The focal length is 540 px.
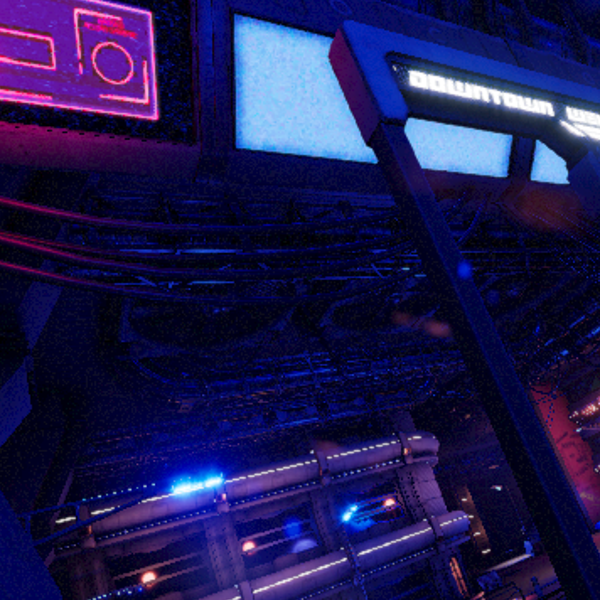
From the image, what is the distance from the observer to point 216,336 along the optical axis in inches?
716

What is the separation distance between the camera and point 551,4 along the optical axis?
36.1ft

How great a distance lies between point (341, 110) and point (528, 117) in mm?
3001

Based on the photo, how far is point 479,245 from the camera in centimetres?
1353

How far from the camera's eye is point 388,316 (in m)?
20.8

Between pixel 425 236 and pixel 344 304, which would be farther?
pixel 344 304

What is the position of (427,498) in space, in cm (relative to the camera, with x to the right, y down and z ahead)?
(680, 1056, 2680)

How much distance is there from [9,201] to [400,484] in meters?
24.6

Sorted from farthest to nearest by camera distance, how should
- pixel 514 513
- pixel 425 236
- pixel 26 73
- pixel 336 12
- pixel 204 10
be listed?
pixel 514 513 → pixel 336 12 → pixel 204 10 → pixel 26 73 → pixel 425 236

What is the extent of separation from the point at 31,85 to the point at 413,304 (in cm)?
1628

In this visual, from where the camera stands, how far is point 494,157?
338 inches

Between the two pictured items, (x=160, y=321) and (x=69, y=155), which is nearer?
(x=69, y=155)

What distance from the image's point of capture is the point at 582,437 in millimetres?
40747

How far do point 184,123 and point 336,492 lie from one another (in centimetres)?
2209

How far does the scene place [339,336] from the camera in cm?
1987

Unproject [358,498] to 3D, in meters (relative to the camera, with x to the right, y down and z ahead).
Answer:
(2.98, 10.01, 25.88)

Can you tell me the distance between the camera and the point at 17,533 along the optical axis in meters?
4.61

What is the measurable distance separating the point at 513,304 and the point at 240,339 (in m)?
12.6

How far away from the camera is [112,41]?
20.3ft

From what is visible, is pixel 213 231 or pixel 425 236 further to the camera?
pixel 213 231

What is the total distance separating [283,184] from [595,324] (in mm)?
25373

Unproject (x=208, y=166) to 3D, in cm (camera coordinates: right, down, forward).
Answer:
(-98, -149, 685)

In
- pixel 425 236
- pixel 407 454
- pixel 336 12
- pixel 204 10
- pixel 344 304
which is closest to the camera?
pixel 425 236
